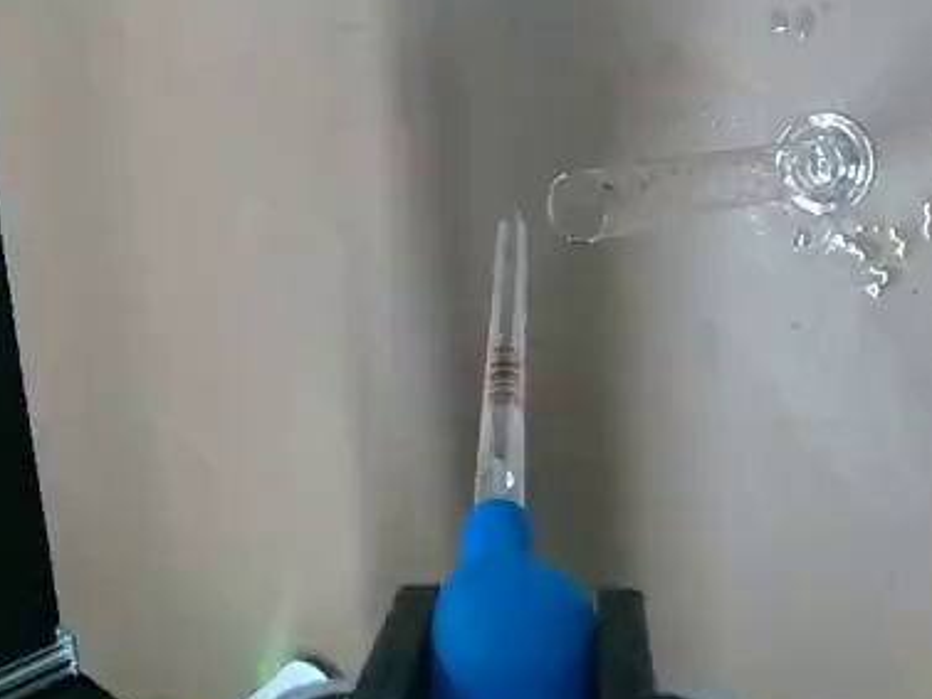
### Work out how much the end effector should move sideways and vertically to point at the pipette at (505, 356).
0.3 inches to the left; 1.3 inches up

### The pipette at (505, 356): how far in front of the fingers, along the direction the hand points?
2.9 inches

